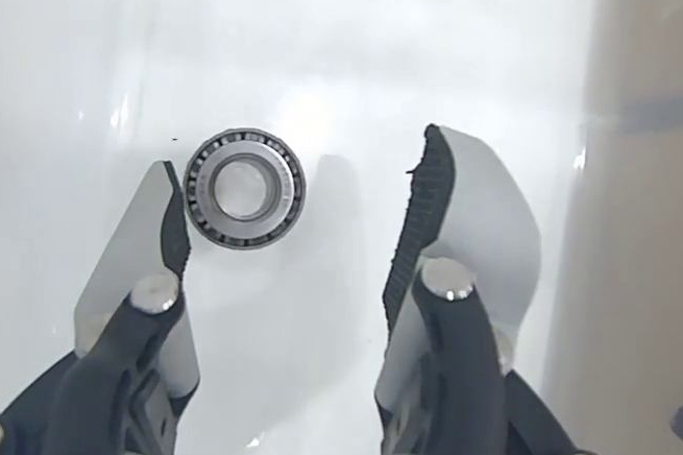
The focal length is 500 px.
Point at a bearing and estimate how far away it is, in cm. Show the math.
Location: (242, 190)
Endpoints: (244, 128), (244, 249)
Size in the image = 249 - 128 = 121 px
Real size ≈ 3.8 cm
Distance = focal length * real size / size in the image = 500 * 3.8 / 121 = 15.7 cm
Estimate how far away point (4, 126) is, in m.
0.16
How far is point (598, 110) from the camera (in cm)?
17.5
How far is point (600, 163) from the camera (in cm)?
17.3
